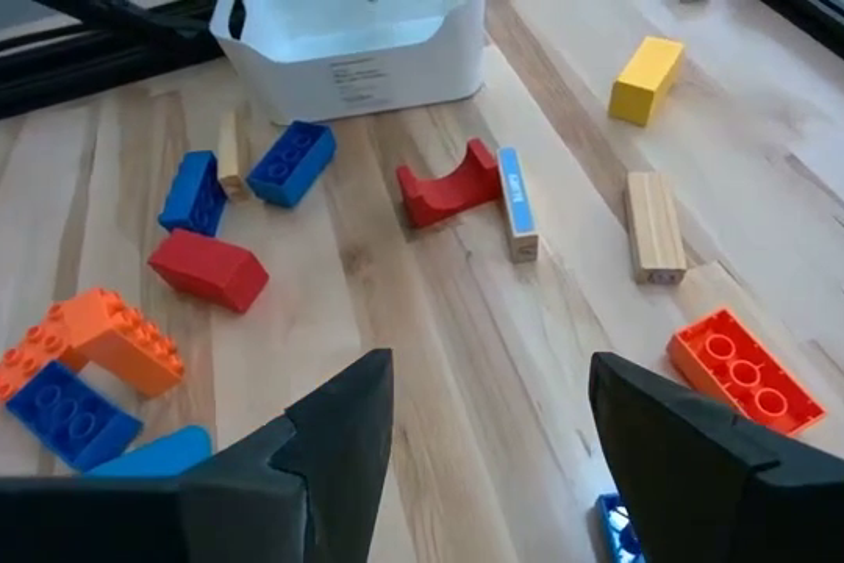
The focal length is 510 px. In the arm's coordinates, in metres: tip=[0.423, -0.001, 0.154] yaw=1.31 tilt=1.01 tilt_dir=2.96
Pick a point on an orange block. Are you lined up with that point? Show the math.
Orange block: at (116, 337)
Going straight down, the gripper lands at: (518, 525)
Offset right in the picture ≈ -0.188 m
Offset up in the picture ≈ 0.075 m
Picture right, in the arm's axes = (cos(yaw), sin(yaw)) = (cos(1.31), sin(1.31)) = (0.258, 0.966)
Picture up, in the arm's axes = (-sin(yaw), cos(yaw)) = (-0.966, 0.258)
Move = offset right * picture right + offset up * picture up = -0.188 * (0.258, 0.966) + 0.075 * (-0.966, 0.258) = (-0.121, -0.162) m
Target = tip + move = (0.423, -0.001) + (-0.121, -0.162) = (0.302, -0.163) m
Length of the move = sqrt((-0.121)^2 + (-0.162)^2) = 0.202 m
Lined up (within 0.02 m)? 0.202 >= 0.02, so no
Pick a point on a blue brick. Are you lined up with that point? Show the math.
Blue brick: at (82, 427)
Going straight down, the gripper lands at: (518, 525)
Offset right in the picture ≈ -0.222 m
Offset up in the picture ≈ 0.045 m
Picture right, in the arm's axes = (cos(yaw), sin(yaw)) = (cos(1.31), sin(1.31)) = (0.258, 0.966)
Picture up, in the arm's axes = (-sin(yaw), cos(yaw)) = (-0.966, 0.258)
Move = offset right * picture right + offset up * picture up = -0.222 * (0.258, 0.966) + 0.045 * (-0.966, 0.258) = (-0.101, -0.203) m
Target = tip + move = (0.423, -0.001) + (-0.101, -0.203) = (0.322, -0.204) m
Length of the move = sqrt((-0.101)^2 + (-0.203)^2) = 0.227 m
Lined up (within 0.02 m)? 0.227 >= 0.02, so no
